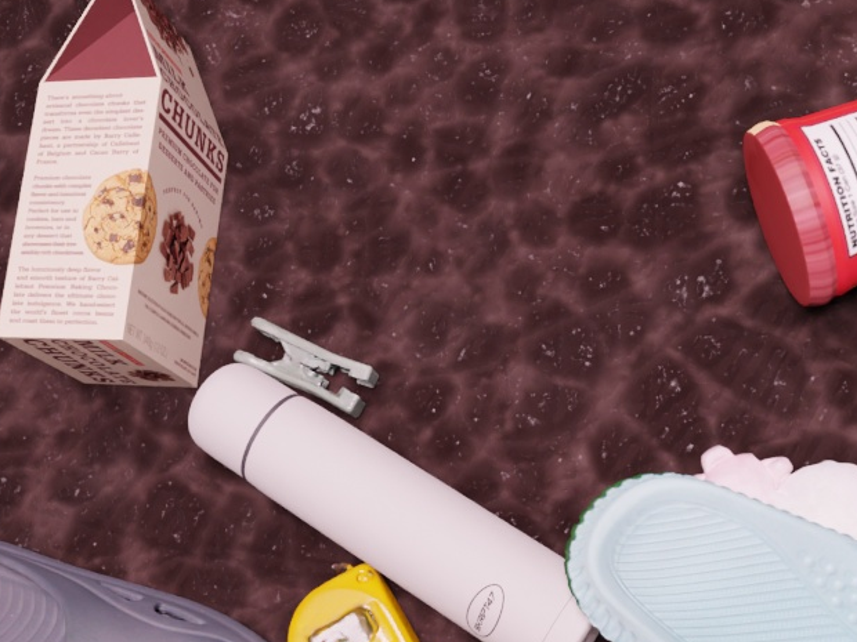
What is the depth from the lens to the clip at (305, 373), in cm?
66.2
